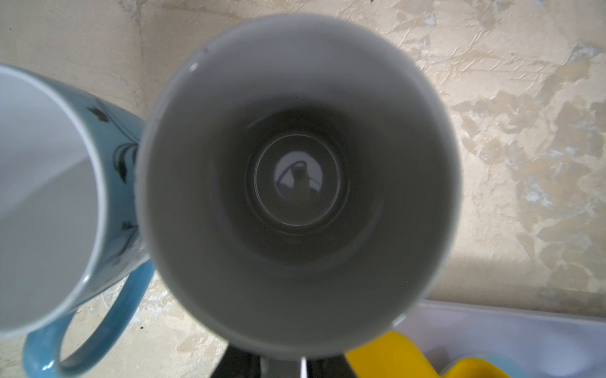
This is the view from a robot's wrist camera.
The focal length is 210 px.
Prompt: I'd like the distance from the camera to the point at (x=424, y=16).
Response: 16 cm

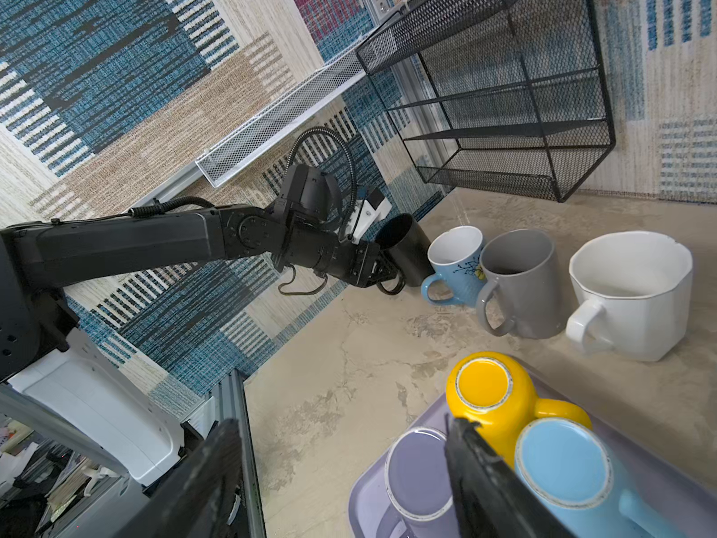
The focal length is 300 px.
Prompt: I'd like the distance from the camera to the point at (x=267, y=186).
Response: 66 cm

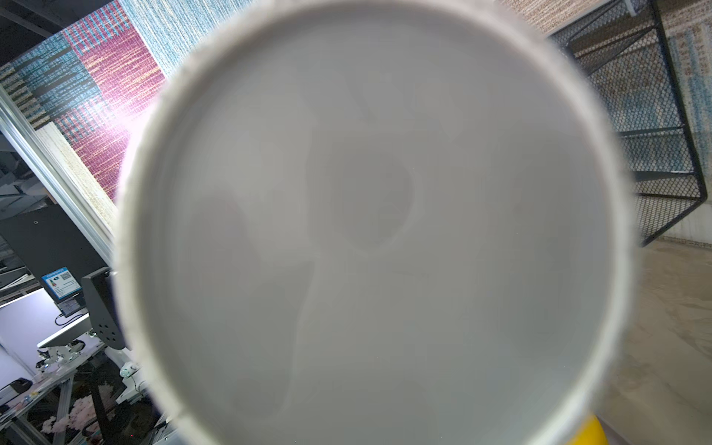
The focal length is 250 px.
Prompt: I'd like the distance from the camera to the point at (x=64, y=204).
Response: 60 cm

